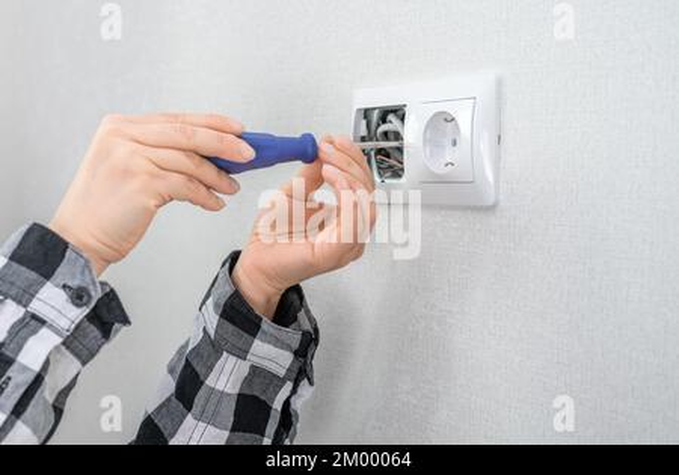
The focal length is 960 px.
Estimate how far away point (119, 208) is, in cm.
84.1
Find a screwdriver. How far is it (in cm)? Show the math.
Location: (284, 151)
Opposite edges: (208, 159), (402, 142)
Apparent span = sqrt((402 - 208)^2 + (159 - 142)^2) = 195 px
Real span ≈ 16.6 cm
Distance = focal length * real span / apparent span = 960 * 16.6 / 195 = 81.7 cm
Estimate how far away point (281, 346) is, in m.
0.873
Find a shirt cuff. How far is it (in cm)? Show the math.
Location: (260, 332)
Opposite edges: (207, 293), (313, 361)
Apparent span = sqrt((313 - 207)^2 + (361 - 293)^2) = 126 px
Real span ≈ 11.4 cm
Distance = focal length * real span / apparent span = 960 * 11.4 / 126 = 86.9 cm
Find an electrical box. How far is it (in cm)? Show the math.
Location: (435, 139)
Opposite edges: (353, 112), (498, 160)
Apparent span = sqrt((498 - 353)^2 + (160 - 112)^2) = 153 px
Real span ≈ 13.4 cm
Distance = focal length * real span / apparent span = 960 * 13.4 / 153 = 84.1 cm
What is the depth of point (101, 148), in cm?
83.9
